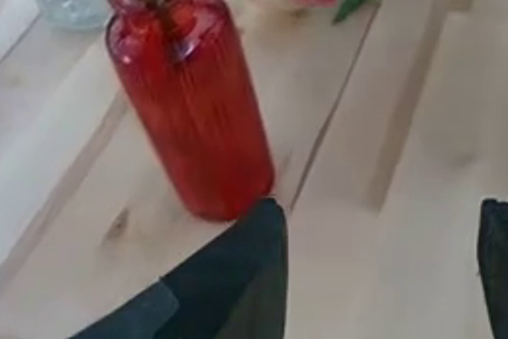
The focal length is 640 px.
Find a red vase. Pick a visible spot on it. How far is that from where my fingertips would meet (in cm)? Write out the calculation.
Where the fingertips would meet: pixel (386, 226), depth ~ 11.0 cm
Red vase: pixel (185, 93), depth ~ 25.6 cm
Forward = object depth - fingertip depth = 25.6 - 11.0 = 14.6 cm
Right of the fingertips ~ -6.7 cm
Down from the fingertips ~ -2.8 cm
Distance = sqrt(forward**2 + right**2 + down**2) = sqrt(14.6**2 + (-6.7)**2 + (-2.8)**2) = 16.3 cm
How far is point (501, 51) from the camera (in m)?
0.378
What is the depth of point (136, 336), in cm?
6.1
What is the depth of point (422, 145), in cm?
34.0
